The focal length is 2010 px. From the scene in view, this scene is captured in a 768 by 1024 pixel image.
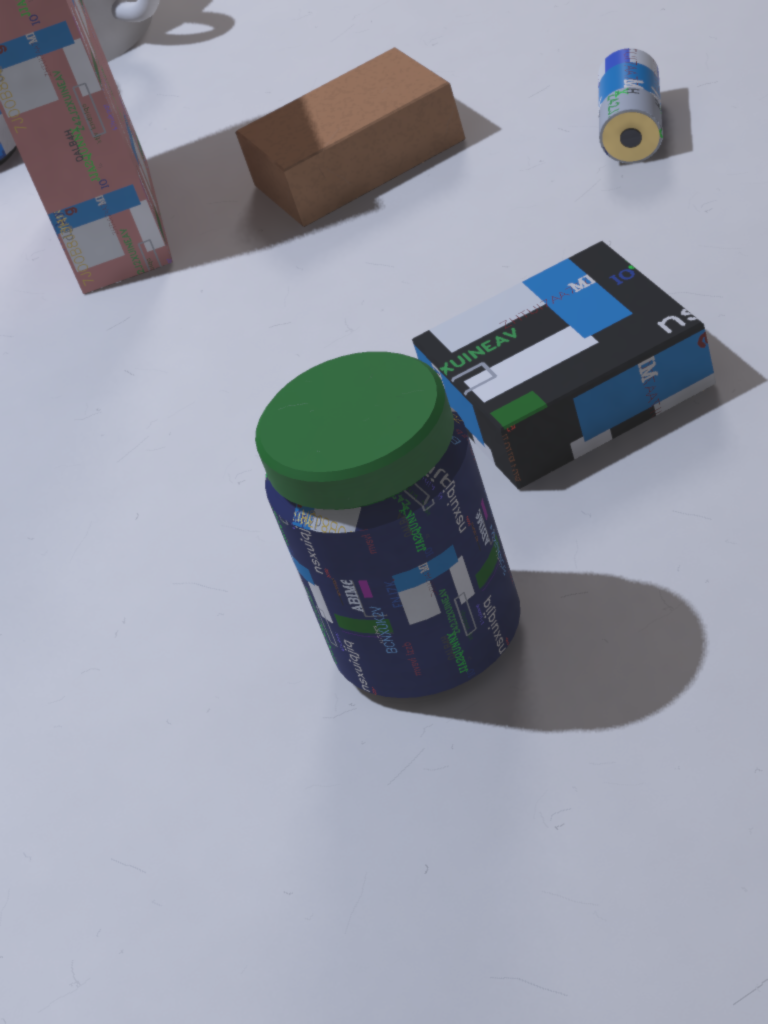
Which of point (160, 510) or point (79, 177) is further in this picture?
point (79, 177)

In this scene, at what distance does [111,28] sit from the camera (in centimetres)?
102.8

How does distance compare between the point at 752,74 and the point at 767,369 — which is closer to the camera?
the point at 767,369

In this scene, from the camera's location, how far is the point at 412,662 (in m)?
0.623

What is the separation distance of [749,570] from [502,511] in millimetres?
94

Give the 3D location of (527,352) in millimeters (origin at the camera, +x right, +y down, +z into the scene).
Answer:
(51, -56, 712)

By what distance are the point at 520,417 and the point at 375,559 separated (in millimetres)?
114

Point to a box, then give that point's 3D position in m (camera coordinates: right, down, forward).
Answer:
[567,362], at (0.064, -0.052, 0.702)

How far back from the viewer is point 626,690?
621mm

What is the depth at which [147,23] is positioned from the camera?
41.41 inches

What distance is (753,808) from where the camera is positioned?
57.4 cm

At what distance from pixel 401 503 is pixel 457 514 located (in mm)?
21

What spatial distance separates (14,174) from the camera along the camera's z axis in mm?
973

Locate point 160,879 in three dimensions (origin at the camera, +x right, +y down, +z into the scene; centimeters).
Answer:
(-6.8, 11.2, 61.4)

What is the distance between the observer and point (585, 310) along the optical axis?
722 millimetres

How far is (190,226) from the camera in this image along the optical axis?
35.17 inches

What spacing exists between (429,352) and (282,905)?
224 millimetres

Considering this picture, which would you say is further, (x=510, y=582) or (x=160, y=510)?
(x=160, y=510)
